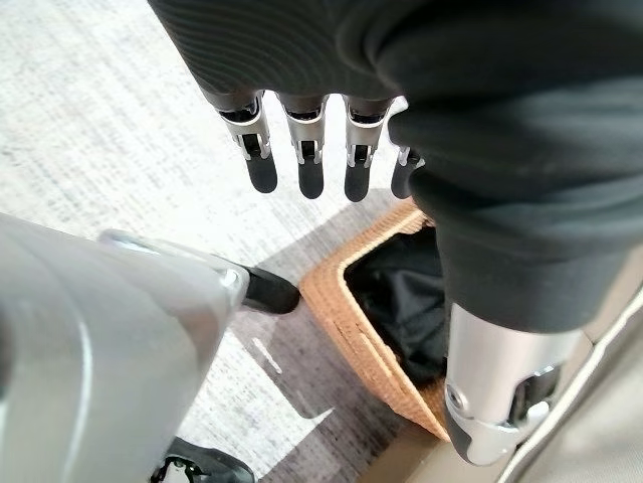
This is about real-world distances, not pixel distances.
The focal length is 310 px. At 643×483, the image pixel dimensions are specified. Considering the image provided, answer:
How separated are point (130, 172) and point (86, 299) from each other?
458 mm

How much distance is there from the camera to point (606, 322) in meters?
0.453

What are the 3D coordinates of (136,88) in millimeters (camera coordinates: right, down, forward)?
(-323, -288, 530)

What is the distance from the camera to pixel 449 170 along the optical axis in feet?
0.200

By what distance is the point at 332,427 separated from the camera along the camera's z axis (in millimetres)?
578

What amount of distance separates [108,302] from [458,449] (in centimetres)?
17.2

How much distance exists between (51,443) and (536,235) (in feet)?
0.572

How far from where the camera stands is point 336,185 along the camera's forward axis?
23.95 inches

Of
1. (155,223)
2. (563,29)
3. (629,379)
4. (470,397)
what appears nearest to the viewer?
(563,29)

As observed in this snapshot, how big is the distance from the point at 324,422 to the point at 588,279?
23.51 inches

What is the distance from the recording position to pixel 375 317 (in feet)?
1.354

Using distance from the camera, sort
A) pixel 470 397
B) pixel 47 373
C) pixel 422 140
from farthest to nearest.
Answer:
1. pixel 47 373
2. pixel 470 397
3. pixel 422 140

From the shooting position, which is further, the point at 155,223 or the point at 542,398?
the point at 155,223

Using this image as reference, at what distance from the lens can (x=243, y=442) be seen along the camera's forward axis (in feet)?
1.772

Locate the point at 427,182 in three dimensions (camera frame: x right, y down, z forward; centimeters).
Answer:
(2.2, -1.7, 6.9)

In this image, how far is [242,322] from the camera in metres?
0.541

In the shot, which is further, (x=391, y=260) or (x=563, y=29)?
(x=391, y=260)

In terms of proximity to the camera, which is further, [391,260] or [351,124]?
[391,260]

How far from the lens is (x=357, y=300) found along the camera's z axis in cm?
42.2

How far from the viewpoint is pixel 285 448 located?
55.7 centimetres

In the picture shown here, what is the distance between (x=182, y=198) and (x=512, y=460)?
0.621 m

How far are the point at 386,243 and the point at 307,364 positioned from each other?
26.5 centimetres

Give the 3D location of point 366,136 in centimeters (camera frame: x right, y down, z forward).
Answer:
(1.9, -6.1, 15.5)
